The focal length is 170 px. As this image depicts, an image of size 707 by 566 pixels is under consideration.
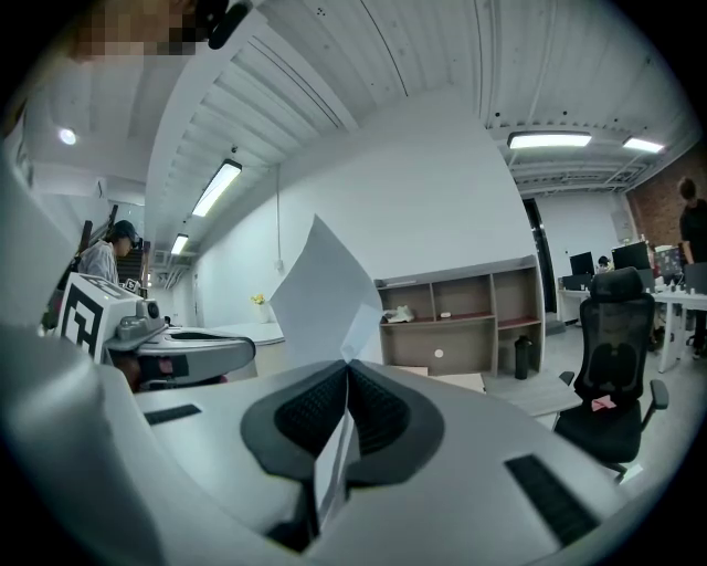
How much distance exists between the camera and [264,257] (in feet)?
5.724

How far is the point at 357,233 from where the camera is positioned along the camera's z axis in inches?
46.72

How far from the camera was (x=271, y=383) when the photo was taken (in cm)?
6.7

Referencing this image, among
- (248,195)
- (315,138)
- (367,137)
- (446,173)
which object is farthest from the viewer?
(248,195)

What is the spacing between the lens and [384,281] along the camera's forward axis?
1.051m

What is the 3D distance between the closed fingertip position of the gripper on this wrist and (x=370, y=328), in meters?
0.030

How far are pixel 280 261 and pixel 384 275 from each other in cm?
106.6

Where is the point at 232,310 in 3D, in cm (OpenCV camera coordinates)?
(-178.7, 44.0, 217.1)

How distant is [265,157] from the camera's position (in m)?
1.571

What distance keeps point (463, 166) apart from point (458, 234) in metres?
0.471

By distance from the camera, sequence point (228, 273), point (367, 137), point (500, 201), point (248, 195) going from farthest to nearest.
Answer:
point (228, 273) → point (248, 195) → point (367, 137) → point (500, 201)

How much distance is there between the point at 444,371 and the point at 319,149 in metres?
2.130

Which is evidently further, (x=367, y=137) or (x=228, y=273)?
(x=228, y=273)

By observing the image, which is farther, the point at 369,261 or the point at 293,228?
the point at 293,228

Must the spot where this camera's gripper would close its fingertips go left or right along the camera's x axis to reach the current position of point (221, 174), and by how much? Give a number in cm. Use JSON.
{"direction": "left", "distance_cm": 127.9}

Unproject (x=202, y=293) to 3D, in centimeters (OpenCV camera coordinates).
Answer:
(-341.6, 29.3, 306.8)

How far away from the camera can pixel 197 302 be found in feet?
11.073

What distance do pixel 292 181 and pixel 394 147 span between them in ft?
3.594

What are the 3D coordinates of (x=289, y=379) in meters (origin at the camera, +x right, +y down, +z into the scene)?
(-0.031, 0.049, 0.073)

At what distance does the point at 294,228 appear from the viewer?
4.965 feet

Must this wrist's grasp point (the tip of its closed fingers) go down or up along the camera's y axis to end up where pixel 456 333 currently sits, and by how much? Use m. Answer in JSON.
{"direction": "down", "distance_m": 0.250}

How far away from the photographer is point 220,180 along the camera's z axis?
1307 mm

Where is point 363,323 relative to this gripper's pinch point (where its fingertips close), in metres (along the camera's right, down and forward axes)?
(0.016, -0.021, 0.014)

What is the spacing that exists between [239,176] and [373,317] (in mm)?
2607

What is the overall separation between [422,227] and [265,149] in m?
1.868

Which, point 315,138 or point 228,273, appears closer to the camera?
point 315,138

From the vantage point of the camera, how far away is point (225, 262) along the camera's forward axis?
7.642ft
